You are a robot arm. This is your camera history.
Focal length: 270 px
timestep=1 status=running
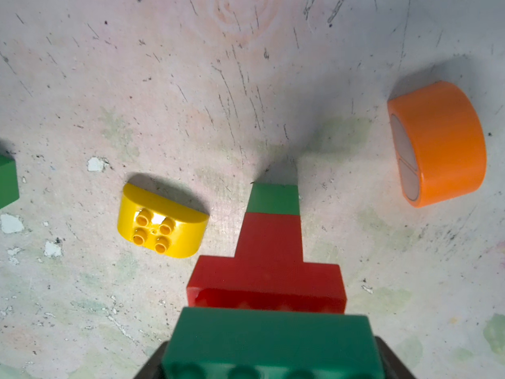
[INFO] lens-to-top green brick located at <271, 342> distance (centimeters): 7.6
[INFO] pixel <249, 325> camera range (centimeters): 8.1
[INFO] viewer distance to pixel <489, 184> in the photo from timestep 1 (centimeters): 17.7
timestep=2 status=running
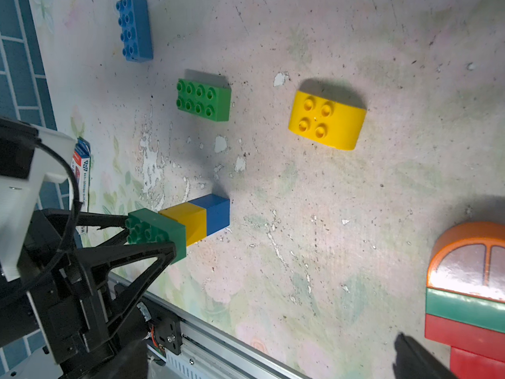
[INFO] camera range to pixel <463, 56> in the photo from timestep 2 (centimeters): 17.0
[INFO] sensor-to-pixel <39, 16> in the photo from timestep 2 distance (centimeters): 56.5
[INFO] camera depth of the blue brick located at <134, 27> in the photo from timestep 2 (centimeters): 34.5
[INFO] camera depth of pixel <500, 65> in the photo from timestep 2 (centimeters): 16.0
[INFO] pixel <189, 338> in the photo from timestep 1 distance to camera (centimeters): 7.9
